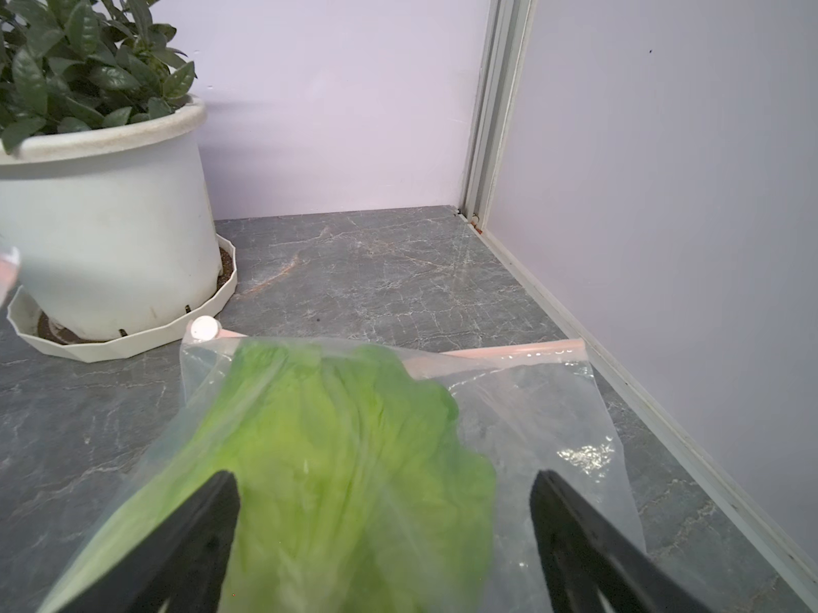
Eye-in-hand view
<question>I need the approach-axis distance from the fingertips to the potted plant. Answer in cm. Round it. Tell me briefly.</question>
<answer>Looks like 14 cm.</answer>
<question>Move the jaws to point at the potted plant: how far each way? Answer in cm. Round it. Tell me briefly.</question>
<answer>18 cm left and 9 cm up to line up with the potted plant.</answer>
